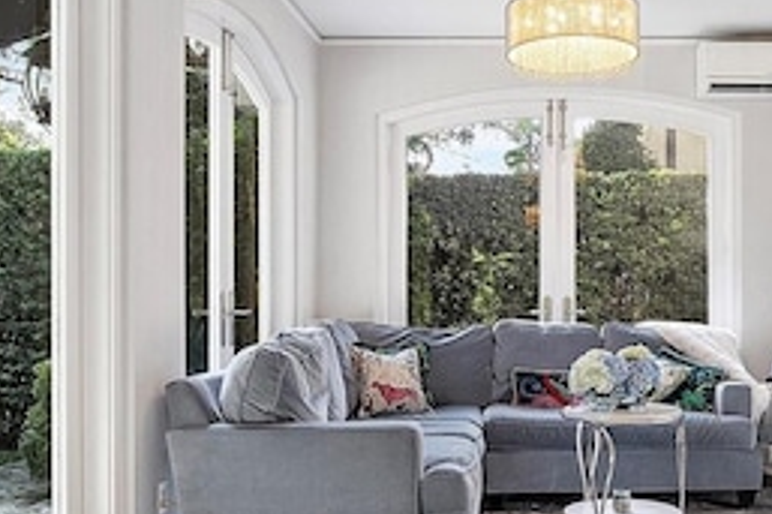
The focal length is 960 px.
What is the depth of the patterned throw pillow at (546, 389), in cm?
536.3
